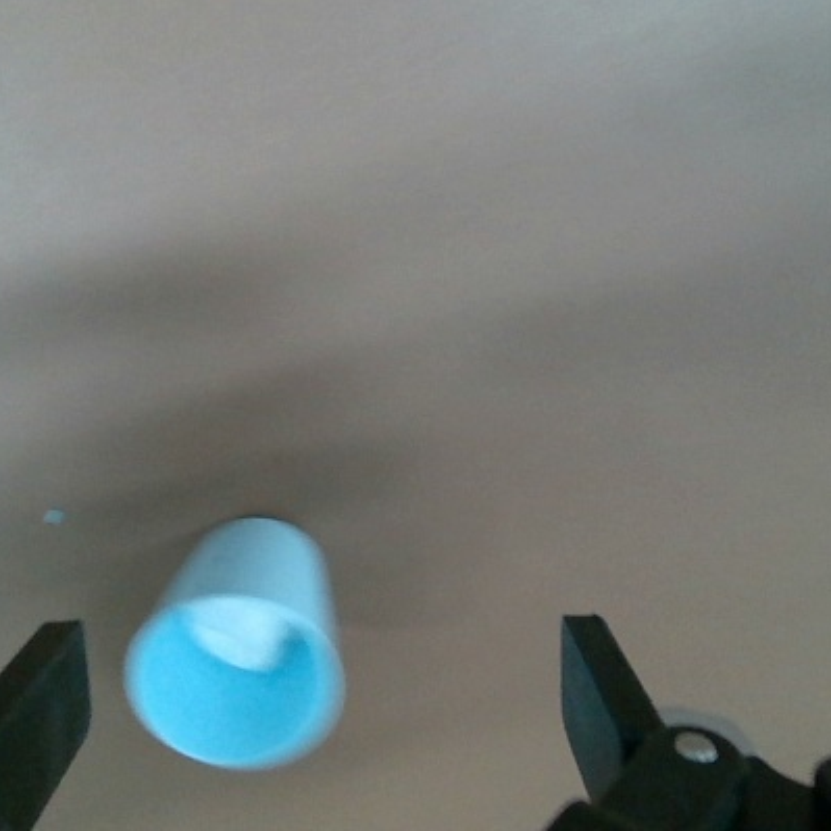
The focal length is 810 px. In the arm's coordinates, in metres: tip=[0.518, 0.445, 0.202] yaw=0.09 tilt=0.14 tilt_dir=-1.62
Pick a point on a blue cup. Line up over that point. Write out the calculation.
Blue cup: at (236, 675)
Going straight down, the gripper lands at: (361, 357)
Gap right in the image: about -0.052 m
Gap up in the image: about -0.121 m
Image right, in the arm's axes = (cos(yaw), sin(yaw)) = (cos(0.09), sin(0.09)) = (0.996, 0.090)
Image up, in the arm's axes = (-sin(yaw), cos(yaw)) = (-0.090, 0.996)
Move = gap right * image right + gap up * image up = -0.052 * (0.996, 0.090) + (-0.121) * (-0.090, 0.996) = (-0.041, -0.125) m
Goal = tip + move = (0.518, 0.445) + (-0.041, -0.125) = (0.477, 0.320) m
Length of the move = sqrt((-0.041)^2 + (-0.125)^2) = 0.132 m
Lined up before the move (within 0.02 m)? 0.132 >= 0.02, so no
